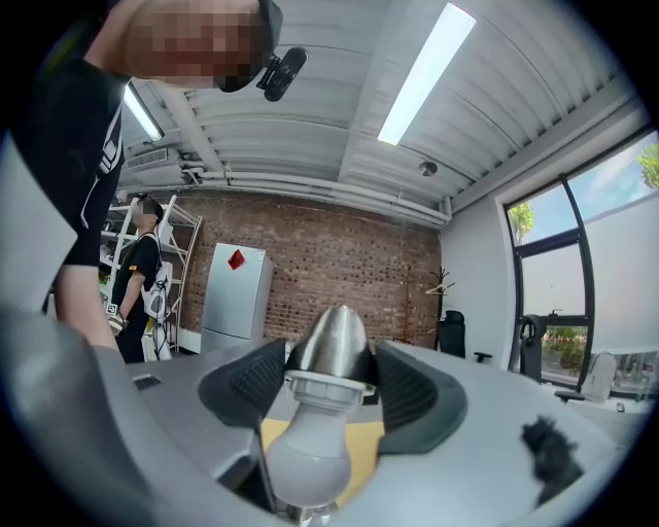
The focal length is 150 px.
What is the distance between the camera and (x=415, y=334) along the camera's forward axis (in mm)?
2119

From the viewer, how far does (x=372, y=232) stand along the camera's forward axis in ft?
7.582

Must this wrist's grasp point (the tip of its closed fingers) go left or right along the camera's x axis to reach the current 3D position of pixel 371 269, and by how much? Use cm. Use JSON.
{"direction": "right", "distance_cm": 57.1}

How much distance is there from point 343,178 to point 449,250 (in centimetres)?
208.5

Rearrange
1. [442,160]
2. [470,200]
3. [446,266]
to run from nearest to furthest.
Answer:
[442,160] → [470,200] → [446,266]

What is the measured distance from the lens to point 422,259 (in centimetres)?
235.8

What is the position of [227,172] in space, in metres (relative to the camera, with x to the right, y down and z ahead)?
(-1.437, -1.257, 1.695)

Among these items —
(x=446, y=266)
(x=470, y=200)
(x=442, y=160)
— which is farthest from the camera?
(x=446, y=266)

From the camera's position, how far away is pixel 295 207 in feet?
7.268

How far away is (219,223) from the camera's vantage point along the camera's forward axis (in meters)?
2.009

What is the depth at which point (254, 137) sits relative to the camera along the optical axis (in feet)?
5.079

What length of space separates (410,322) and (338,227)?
1808 millimetres

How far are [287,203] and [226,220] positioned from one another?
987 mm

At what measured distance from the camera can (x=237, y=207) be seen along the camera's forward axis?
6.870ft

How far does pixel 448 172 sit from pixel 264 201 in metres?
2.723

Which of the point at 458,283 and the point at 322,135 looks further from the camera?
the point at 458,283

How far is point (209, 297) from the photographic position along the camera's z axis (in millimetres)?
1258

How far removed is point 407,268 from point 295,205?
1.981 m

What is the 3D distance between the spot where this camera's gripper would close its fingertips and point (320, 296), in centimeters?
197.2

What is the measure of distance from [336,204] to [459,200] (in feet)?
6.627

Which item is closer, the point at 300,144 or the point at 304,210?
the point at 300,144

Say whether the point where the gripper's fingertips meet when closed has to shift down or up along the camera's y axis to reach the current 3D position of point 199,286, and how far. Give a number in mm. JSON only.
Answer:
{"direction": "down", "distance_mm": 270}

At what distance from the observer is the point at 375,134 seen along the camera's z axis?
1.421 m

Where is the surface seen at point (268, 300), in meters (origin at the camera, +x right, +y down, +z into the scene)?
(-0.840, 0.471, 1.921)

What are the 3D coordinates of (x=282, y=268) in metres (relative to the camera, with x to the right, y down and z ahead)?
(-0.670, 0.053, 2.033)

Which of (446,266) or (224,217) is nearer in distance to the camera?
(224,217)

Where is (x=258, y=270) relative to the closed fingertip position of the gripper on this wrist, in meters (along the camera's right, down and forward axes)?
(-0.688, 0.004, 1.282)
